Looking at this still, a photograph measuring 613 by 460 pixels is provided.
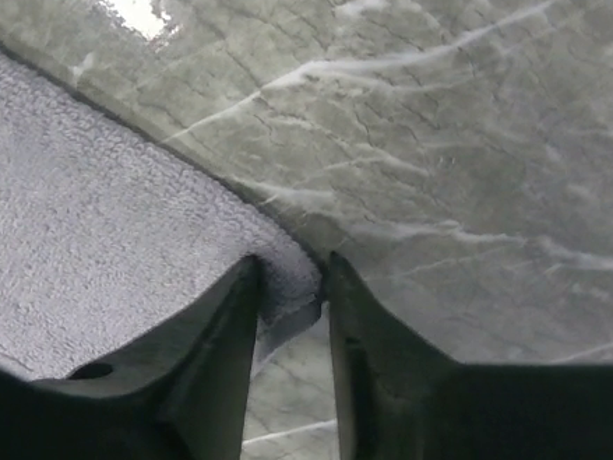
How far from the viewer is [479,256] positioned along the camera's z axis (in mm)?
145

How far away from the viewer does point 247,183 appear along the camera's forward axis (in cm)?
14.0

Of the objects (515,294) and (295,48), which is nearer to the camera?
(295,48)

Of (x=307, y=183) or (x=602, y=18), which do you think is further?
(x=307, y=183)

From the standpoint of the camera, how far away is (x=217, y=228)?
0.479 feet

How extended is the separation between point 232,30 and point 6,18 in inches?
2.10

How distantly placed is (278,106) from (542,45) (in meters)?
0.061

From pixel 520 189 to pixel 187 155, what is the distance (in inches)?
3.28

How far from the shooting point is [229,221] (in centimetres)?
14.5

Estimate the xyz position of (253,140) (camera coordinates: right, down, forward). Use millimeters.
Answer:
(-13, -22, 134)

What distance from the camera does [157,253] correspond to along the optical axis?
0.151 m

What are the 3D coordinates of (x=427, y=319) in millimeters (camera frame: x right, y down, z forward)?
(34, 25, 157)

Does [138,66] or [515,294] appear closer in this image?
[138,66]

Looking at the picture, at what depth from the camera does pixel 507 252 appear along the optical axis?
144mm

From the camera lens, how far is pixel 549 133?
5.00 inches

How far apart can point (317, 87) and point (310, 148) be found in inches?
0.61

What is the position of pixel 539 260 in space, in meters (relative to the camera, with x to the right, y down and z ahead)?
(0.061, 0.008, 0.144)

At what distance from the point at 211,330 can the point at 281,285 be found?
0.060 m

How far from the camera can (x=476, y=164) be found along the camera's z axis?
13.2 centimetres

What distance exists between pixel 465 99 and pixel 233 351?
0.076m

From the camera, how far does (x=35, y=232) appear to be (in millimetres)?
149
